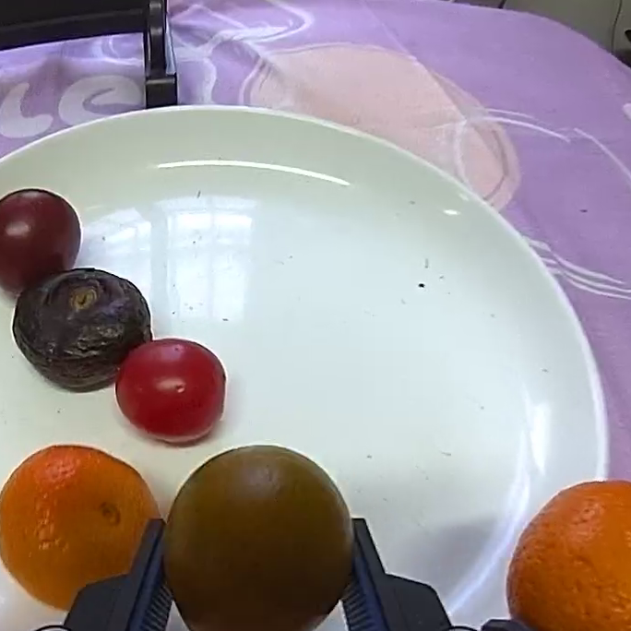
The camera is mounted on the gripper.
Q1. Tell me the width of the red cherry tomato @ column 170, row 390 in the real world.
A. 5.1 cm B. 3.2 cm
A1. B. 3.2 cm

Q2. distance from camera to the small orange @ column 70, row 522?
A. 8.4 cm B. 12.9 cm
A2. B. 12.9 cm

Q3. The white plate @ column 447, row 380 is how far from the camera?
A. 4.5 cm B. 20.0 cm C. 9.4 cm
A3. B. 20.0 cm

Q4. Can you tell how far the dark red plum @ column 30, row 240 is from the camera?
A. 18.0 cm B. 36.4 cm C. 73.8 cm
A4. A. 18.0 cm

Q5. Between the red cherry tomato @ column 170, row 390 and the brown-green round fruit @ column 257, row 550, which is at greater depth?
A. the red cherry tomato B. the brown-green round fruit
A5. A. the red cherry tomato

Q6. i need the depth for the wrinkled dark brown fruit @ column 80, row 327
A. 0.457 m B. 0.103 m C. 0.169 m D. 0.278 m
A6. C. 0.169 m

